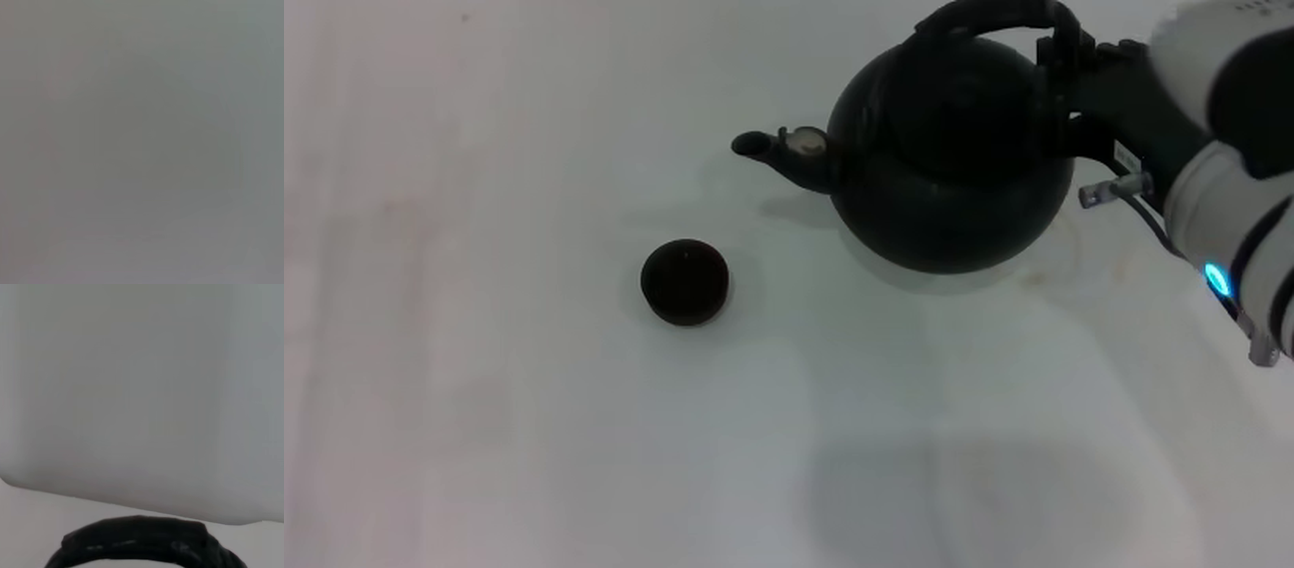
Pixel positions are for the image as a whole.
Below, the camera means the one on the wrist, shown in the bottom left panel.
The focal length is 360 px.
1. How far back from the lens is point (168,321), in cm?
40.2
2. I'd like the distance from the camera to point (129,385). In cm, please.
44.6
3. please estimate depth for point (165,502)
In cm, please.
50.6
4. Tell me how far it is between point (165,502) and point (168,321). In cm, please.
24.8
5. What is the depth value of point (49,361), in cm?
45.9
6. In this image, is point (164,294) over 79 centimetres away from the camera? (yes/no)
No
